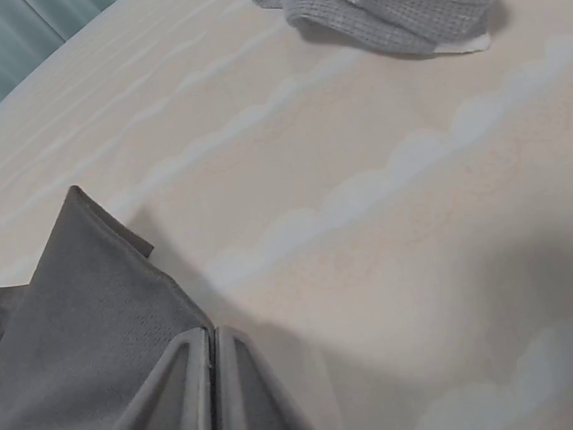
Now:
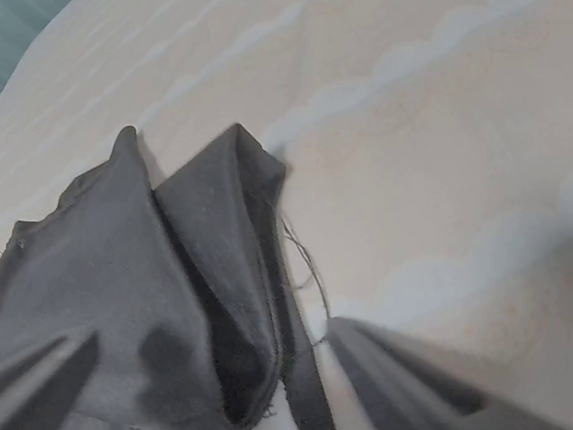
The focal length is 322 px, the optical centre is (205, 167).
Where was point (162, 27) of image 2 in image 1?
[173, 226]
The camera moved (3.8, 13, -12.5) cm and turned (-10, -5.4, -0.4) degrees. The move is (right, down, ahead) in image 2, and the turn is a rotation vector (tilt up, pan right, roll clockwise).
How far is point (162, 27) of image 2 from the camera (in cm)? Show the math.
Same point in image 1: (173, 226)
Lens distortion: too large to triangulate
Estimated depth ≈ 28.1 cm
